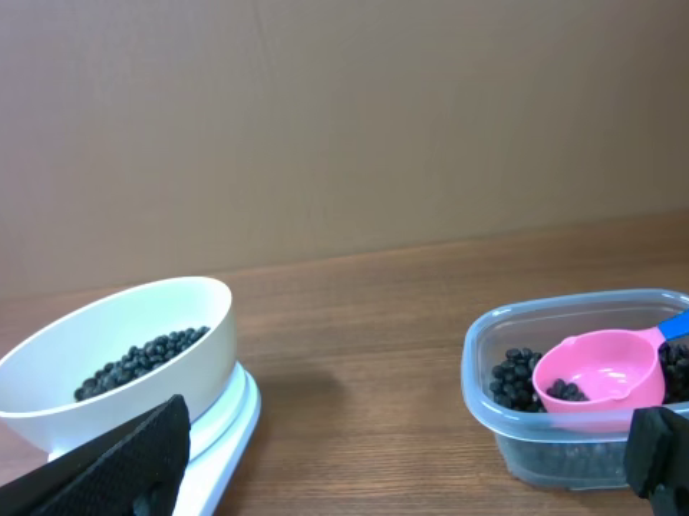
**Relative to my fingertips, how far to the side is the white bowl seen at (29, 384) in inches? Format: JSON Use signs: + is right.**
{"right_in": -11.2}

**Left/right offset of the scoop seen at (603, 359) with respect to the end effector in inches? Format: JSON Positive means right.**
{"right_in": 4.6}

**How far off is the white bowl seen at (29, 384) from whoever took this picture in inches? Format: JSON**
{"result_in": 13.3}

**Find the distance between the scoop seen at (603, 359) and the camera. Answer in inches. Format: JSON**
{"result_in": 11.4}

